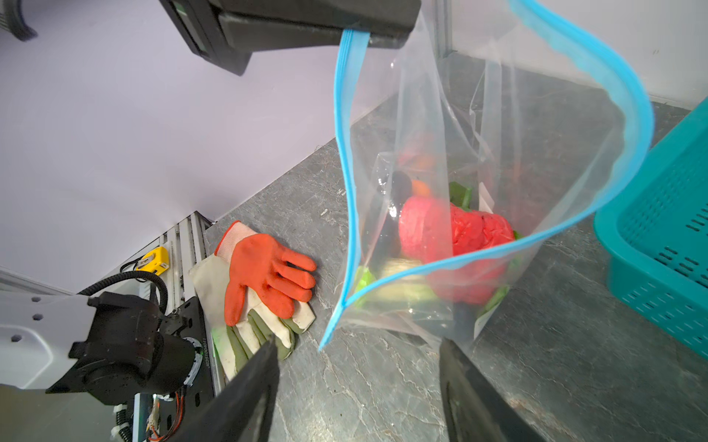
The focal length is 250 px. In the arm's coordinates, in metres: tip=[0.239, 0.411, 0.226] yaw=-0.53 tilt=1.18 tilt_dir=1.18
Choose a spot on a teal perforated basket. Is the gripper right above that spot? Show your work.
Teal perforated basket: at (652, 224)
Spot straight below the gripper: (422, 402)
Gap right in the picture ≈ 0.252 m
Gap up in the picture ≈ 0.127 m
Picture right, in the arm's axes = (cos(yaw), sin(yaw)) = (cos(-0.53), sin(-0.53)) = (0.863, -0.506)
Picture up, in the arm's axes = (-sin(yaw), cos(yaw)) = (0.506, 0.863)
Move = gap right × picture right + gap up × picture up = 0.252 × (0.863, -0.506) + 0.127 × (0.506, 0.863) = (0.282, -0.018) m
Goal = tip + move = (0.239, 0.411) + (0.282, -0.018) = (0.521, 0.393) m
Length of the move = √(0.282² + (-0.018)²) = 0.283 m
Lined up (within 0.02 m)? 0.283 ≥ 0.02, so no
